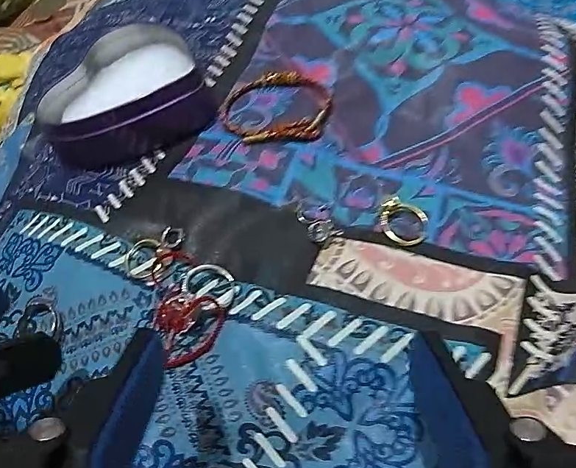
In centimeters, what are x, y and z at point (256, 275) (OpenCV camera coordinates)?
(-1.3, 1.7, 18.3)

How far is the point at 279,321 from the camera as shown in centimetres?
16.9

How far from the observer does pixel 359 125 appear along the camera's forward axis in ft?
0.74

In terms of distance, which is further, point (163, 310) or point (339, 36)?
point (339, 36)

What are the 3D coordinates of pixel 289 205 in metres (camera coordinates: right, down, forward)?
(0.001, -0.013, 0.203)

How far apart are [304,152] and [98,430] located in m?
0.17

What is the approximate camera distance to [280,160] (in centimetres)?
21.4

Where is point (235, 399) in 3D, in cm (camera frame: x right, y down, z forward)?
(-1.8, 5.7, 15.0)

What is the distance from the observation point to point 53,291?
182 mm

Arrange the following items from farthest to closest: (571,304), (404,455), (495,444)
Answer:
(571,304), (404,455), (495,444)

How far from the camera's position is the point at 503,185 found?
7.92 inches

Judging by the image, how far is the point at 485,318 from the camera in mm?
159

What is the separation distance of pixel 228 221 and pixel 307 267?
4.2cm

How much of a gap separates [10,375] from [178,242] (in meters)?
0.09

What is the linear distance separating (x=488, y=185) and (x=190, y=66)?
0.16 meters

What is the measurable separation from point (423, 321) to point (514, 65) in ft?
0.51

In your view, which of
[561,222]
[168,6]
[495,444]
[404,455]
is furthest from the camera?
[168,6]

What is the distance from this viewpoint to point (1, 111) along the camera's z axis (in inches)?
17.64

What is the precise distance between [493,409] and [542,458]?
0.66 inches

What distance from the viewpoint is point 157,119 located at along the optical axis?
8.71 inches

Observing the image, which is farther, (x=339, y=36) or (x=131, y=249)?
(x=339, y=36)

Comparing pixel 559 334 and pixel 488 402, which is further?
pixel 559 334

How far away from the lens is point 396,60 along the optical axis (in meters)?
0.23
